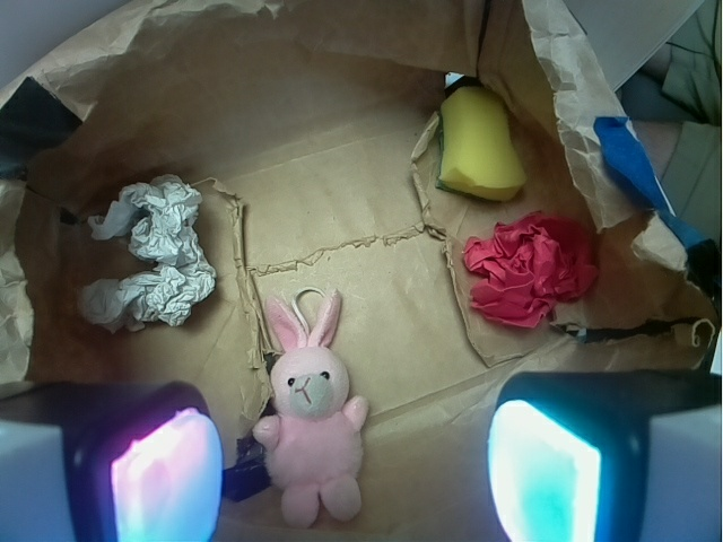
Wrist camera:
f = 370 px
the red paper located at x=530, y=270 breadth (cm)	5.5
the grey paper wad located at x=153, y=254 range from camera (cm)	16.6
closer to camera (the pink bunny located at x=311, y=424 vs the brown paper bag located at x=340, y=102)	pink bunny
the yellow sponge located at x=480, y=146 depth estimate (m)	0.192
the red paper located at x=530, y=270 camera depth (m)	0.174
